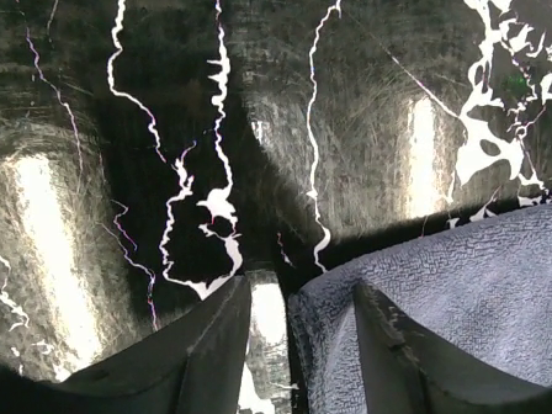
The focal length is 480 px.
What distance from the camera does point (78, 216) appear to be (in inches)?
5.27

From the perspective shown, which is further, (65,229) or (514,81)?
(514,81)

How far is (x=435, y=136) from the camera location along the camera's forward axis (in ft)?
0.505

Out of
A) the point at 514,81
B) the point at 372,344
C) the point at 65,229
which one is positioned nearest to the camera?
the point at 372,344

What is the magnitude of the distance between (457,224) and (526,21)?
2.74 inches

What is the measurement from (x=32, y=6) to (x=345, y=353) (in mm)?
130

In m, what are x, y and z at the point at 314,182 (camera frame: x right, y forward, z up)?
(0.012, 0.148, 0.007)

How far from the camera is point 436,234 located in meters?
0.163

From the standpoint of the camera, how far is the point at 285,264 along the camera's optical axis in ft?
0.506

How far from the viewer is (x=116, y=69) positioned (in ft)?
0.412

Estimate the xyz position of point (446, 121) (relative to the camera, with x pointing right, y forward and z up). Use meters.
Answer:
(0.055, 0.153, 0.028)

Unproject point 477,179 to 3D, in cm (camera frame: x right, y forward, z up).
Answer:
(7.0, 16.3, 1.0)

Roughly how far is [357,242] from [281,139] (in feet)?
0.144

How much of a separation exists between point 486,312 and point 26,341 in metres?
0.152

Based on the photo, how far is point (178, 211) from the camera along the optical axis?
140mm

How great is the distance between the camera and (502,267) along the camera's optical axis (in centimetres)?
16.4

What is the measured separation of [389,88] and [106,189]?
8.7 cm

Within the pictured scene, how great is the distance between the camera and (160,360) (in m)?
0.082

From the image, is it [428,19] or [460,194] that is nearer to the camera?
[428,19]

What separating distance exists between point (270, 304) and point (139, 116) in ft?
0.233

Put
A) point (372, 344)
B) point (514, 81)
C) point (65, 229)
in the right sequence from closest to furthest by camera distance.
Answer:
point (372, 344) < point (65, 229) < point (514, 81)

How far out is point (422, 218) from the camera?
162mm
